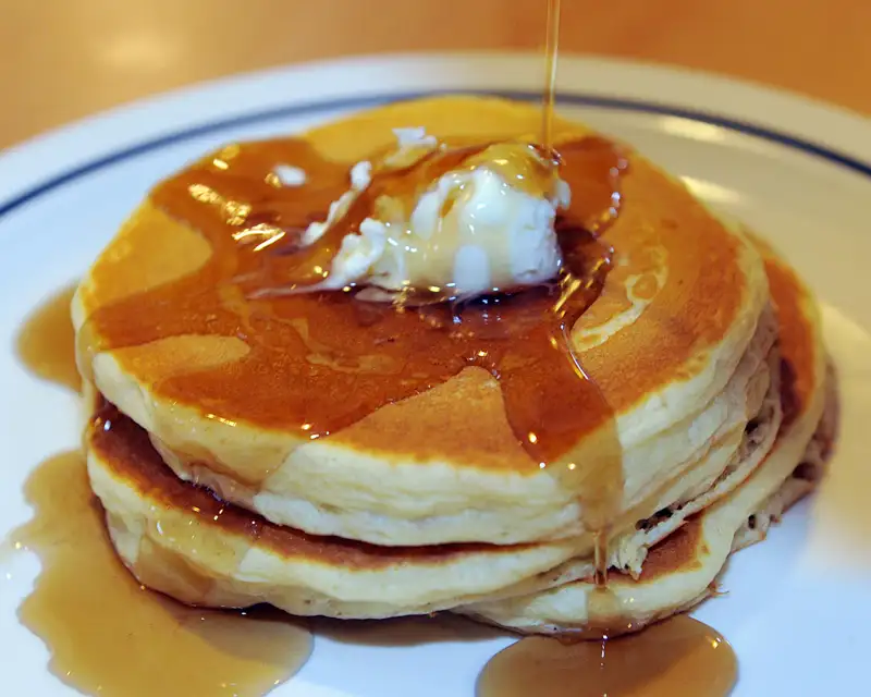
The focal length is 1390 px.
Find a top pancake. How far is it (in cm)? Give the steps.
Position in the image: (372, 375)
Edge pixels: (78, 331), (748, 342)
Size in pixels = sqrt((748 - 78)**2 + (342 - 331)**2) = 670 px
Real size ~ 12.2 cm
Depth = focal length * real size / size in pixels = 1390 * 12.2 / 670 = 25.3 cm
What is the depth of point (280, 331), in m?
0.258
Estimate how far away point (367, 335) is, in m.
0.256
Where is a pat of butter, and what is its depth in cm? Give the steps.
Position in the image: (448, 231)
Edge pixels: (304, 237), (552, 227)
Size in pixels = sqrt((552 - 304)**2 + (237 - 227)**2) = 248 px
Real size ~ 4.7 cm
Depth = focal length * real size / size in pixels = 1390 * 4.7 / 248 = 26.3 cm
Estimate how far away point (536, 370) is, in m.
0.246
